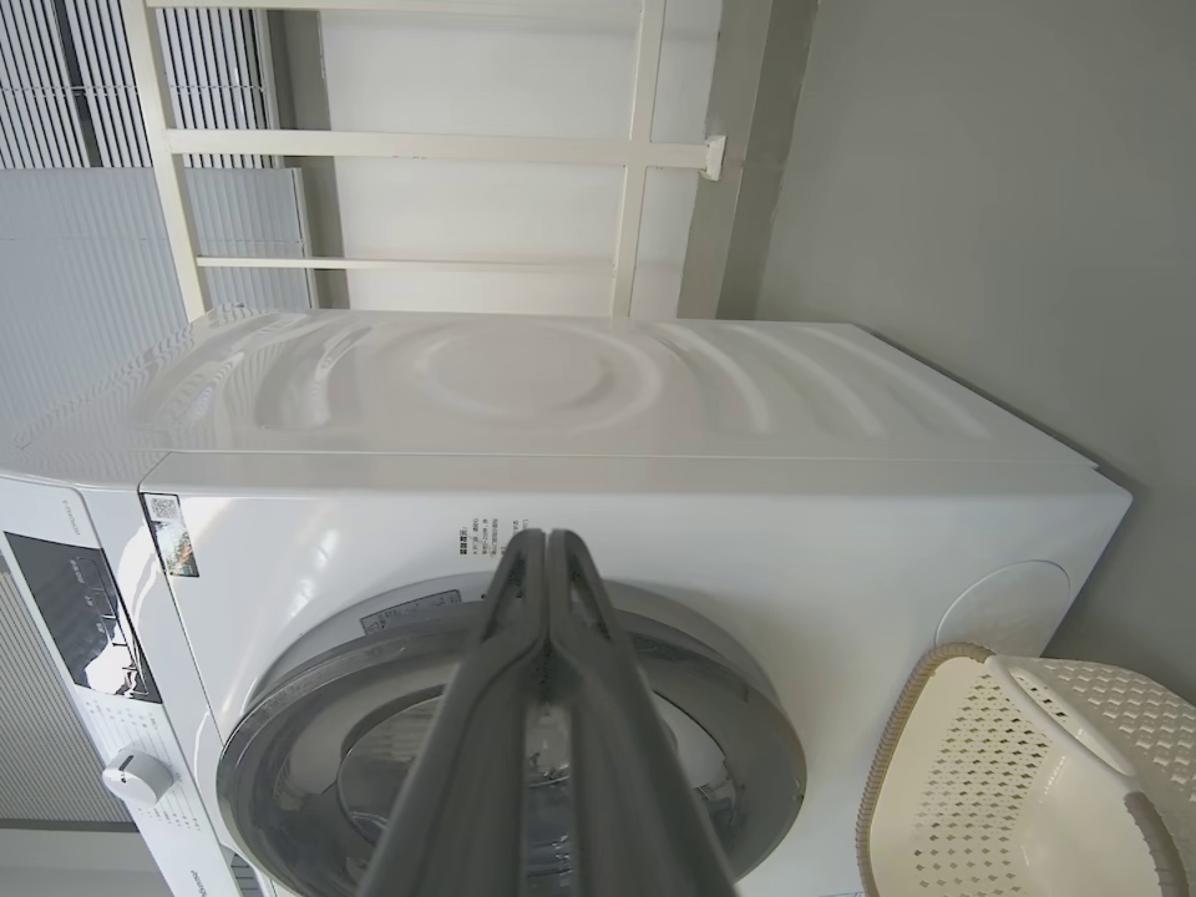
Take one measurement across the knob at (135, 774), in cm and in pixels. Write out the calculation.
Physical size: about 4.7 cm
Edge pixels: (115, 757), (161, 797)
Size in the image = sqrt((161 - 115)^2 + (797 - 757)^2) = 61 px
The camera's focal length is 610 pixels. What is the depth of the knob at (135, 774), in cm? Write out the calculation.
Distance from the camera = focal length * physical size / size in the image = 610 * 4.7 / 61 = 47.0 cm
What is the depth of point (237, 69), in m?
0.886
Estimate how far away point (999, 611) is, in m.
0.417
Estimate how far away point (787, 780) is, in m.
0.428
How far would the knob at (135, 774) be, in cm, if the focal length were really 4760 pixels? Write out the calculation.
Distance from the camera = focal length * physical size / size in the image = 4760 * 4.7 / 61 = 366.8 cm
